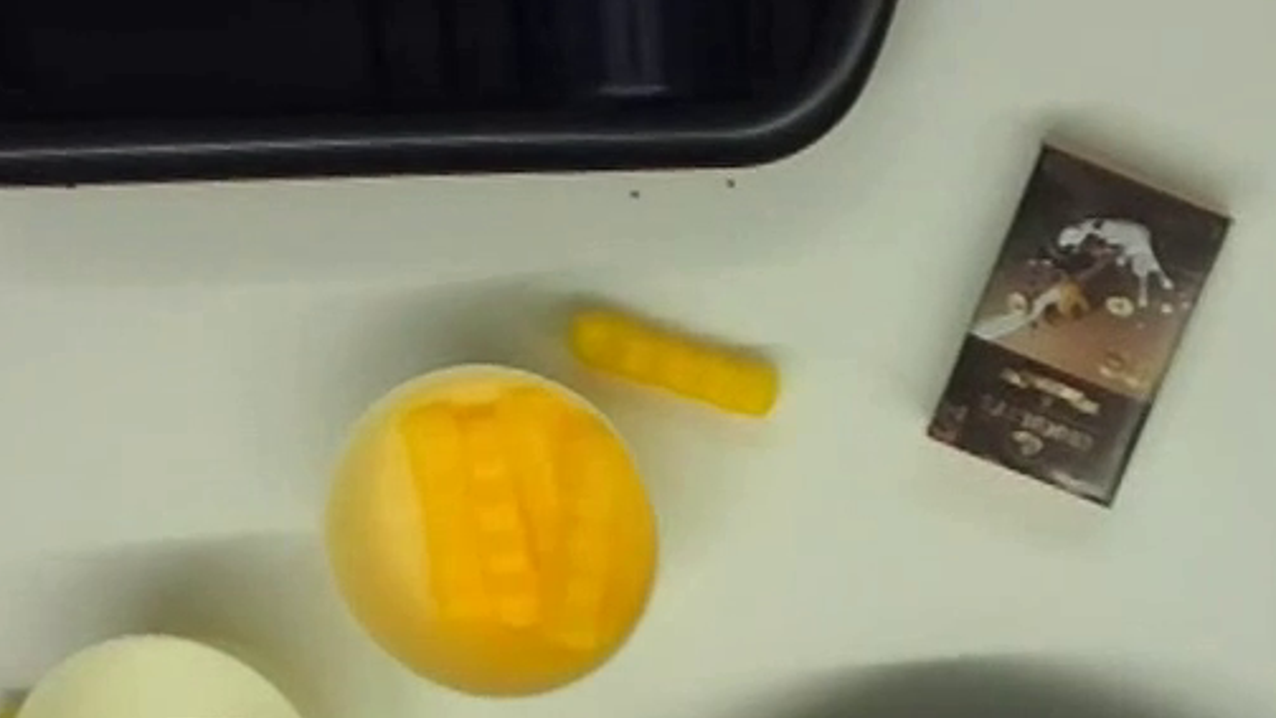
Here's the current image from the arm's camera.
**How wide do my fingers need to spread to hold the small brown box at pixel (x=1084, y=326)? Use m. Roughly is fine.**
0.05 meters.

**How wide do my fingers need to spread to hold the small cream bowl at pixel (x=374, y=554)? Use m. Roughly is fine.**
0.08 meters.

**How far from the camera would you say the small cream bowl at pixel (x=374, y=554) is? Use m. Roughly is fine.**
0.44 meters.

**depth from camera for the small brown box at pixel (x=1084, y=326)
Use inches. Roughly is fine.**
17 inches.

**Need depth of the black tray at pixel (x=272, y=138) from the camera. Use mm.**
428 millimeters.

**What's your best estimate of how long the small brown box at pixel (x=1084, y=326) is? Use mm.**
74 millimeters.

